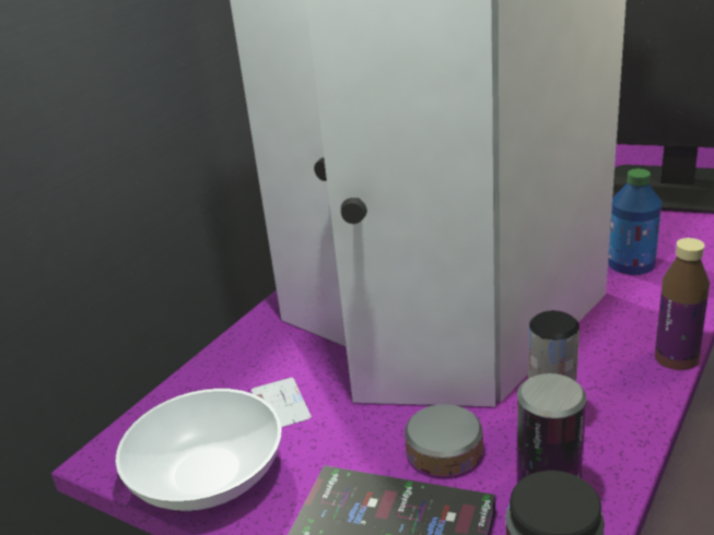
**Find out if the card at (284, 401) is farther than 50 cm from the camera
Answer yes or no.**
Yes

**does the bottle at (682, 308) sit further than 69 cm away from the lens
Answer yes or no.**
Yes

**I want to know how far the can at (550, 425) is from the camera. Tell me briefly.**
About 77.9 cm.

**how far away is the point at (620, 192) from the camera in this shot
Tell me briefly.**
Maybe 117.4 cm.

